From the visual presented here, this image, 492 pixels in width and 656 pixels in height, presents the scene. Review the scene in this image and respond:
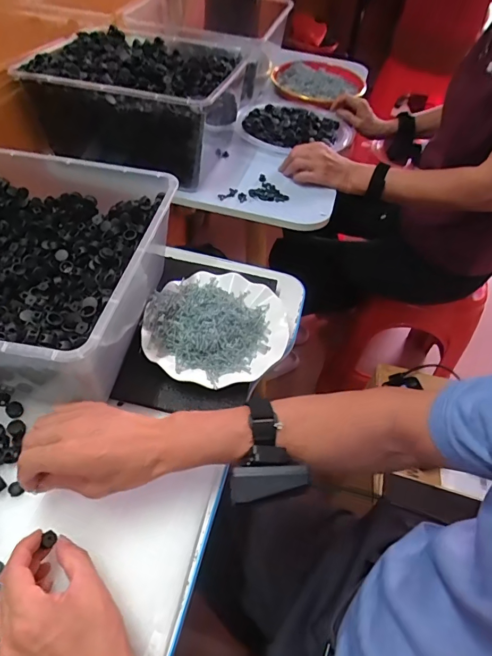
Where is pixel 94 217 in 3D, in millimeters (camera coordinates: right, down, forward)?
(-207, -152, 573)

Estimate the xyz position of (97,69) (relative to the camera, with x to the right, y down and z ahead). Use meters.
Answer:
(-0.235, -0.408, 0.662)

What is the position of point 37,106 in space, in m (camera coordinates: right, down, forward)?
(-0.310, -0.331, 0.623)

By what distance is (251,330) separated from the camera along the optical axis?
1.787 ft

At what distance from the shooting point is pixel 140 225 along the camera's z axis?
1.747 feet

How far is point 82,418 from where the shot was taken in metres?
0.385

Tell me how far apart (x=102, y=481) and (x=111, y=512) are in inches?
2.92

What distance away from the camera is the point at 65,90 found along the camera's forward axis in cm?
59.7

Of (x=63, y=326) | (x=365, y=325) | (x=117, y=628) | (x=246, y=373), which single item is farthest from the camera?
(x=365, y=325)

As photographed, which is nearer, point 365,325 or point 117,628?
point 117,628

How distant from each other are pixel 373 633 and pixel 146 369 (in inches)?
13.50

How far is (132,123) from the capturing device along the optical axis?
23.96 inches

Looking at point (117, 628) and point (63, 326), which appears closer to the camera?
point (117, 628)

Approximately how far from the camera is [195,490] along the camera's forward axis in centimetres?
44.4

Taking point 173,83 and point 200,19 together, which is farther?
point 200,19

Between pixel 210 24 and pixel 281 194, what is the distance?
3.917ft

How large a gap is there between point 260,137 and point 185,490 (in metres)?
0.673

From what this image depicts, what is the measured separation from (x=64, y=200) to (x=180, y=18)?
0.828 meters

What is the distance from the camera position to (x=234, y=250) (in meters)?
1.418

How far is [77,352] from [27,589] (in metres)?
0.181

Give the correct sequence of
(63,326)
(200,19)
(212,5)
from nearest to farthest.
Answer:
(63,326) < (200,19) < (212,5)

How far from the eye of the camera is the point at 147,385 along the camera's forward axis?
50.2 centimetres

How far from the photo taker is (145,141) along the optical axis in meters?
0.625
